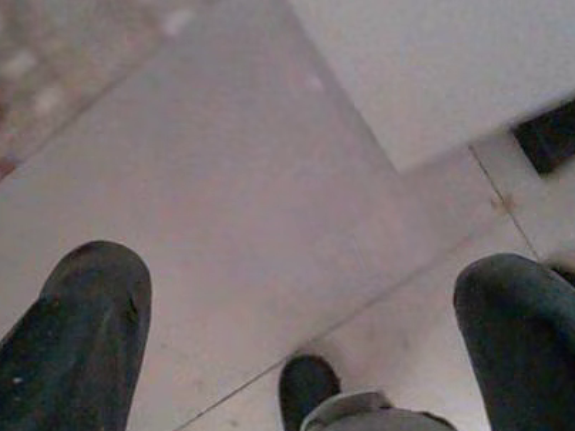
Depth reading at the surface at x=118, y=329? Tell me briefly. The depth of the surface at x=118, y=329 is 79 mm.
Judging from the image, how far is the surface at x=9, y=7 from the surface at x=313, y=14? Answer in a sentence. In the real scene, the surface at x=9, y=7 and the surface at x=313, y=14 are separated by 321 mm, point to point.
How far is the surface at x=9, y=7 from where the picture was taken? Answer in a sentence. The estimated depth of the surface at x=9, y=7 from the camera is 612 mm.
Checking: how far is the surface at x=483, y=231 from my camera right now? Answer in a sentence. The surface at x=483, y=231 lies at roughly 638 mm from the camera.
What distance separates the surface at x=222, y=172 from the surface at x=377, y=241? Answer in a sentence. From the surface at x=222, y=172 to the surface at x=377, y=241 it is 182 mm.
